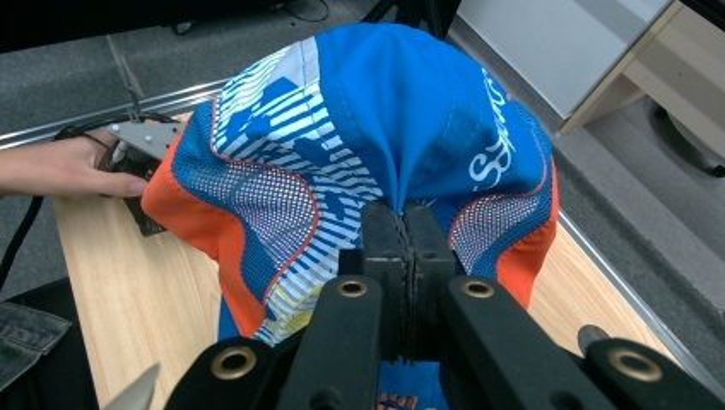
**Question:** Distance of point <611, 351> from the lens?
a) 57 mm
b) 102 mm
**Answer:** a

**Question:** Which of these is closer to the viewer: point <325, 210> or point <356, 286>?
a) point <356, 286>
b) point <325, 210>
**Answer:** a

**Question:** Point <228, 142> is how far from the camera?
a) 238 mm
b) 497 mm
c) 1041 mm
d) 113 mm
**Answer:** d

